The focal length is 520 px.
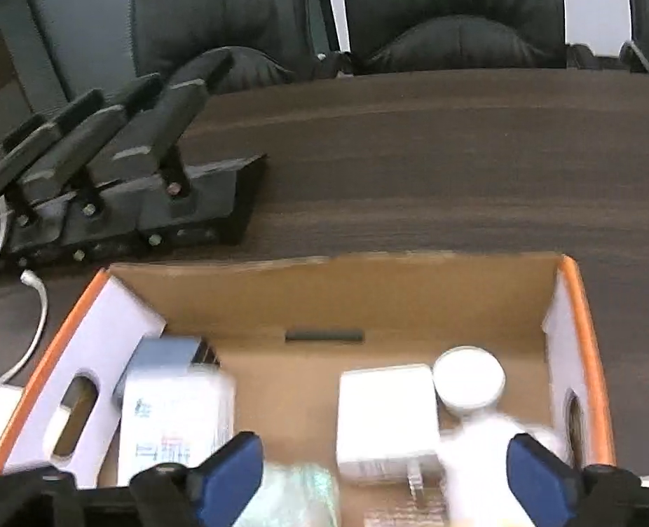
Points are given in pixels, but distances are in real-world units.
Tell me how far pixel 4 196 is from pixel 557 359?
52.7 cm

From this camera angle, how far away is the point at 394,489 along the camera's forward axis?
26.5 centimetres

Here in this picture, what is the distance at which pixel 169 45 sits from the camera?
122.1 centimetres

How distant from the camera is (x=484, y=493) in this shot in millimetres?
202

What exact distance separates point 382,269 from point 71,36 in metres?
3.469

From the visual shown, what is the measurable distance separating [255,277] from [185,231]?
155 millimetres

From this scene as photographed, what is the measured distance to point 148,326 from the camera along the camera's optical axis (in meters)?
0.381

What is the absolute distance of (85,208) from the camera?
462mm

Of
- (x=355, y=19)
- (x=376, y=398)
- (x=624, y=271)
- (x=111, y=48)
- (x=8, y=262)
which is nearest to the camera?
(x=376, y=398)

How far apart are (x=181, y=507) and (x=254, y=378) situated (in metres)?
0.272

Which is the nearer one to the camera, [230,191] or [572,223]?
[572,223]

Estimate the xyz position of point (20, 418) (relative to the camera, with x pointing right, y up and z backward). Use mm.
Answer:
(-190, -88, -271)

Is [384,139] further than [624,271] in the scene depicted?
Yes

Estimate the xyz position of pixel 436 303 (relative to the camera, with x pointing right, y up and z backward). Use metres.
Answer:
(0.070, -0.025, -0.319)

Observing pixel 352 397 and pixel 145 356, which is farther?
pixel 145 356

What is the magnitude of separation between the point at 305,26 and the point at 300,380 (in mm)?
1050

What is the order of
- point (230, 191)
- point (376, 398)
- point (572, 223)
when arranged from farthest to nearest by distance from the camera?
point (230, 191) → point (572, 223) → point (376, 398)

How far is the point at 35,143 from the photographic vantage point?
489 millimetres

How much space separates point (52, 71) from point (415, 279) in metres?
3.690

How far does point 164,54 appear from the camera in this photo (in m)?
1.234

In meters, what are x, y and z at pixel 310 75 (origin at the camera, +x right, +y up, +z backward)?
(-0.040, 0.445, -1.179)

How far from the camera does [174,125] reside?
413 millimetres

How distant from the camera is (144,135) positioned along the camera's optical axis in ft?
1.273
